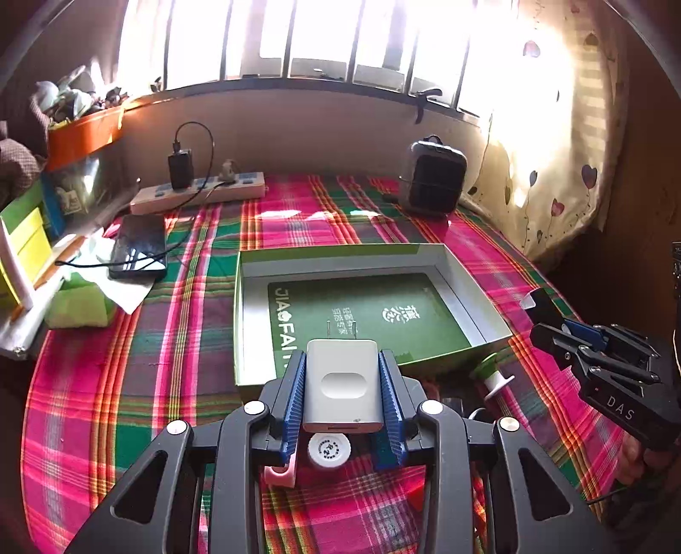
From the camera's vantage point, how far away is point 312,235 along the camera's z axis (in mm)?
346

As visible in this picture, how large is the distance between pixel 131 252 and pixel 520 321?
0.49 meters

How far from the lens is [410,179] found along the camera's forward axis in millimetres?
409

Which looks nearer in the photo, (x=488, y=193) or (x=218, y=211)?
(x=218, y=211)

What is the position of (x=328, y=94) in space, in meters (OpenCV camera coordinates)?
(-0.024, -0.417, 0.449)

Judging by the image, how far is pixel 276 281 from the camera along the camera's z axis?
0.881 ft

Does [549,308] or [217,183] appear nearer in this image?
[549,308]

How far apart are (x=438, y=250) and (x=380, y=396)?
252mm

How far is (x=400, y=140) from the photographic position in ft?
1.77

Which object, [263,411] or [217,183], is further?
[217,183]

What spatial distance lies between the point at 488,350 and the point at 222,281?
275mm

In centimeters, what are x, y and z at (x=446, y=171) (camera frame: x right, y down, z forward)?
(18.4, -20.2, 39.4)

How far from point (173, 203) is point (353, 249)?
1.070 feet

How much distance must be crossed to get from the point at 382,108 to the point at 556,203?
1.644 feet

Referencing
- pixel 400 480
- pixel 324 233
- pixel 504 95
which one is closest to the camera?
pixel 400 480

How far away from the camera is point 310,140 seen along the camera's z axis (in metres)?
0.51

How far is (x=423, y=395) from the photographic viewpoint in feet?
0.28

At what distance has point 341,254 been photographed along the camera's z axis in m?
0.28

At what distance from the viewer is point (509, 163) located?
51.9 centimetres

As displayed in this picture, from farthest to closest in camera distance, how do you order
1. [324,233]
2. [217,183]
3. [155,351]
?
[217,183] > [324,233] > [155,351]

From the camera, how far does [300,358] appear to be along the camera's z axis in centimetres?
11.0

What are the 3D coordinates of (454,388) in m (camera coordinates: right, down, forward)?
(0.100, 0.086, 0.202)

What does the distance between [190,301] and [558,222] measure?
0.79 m
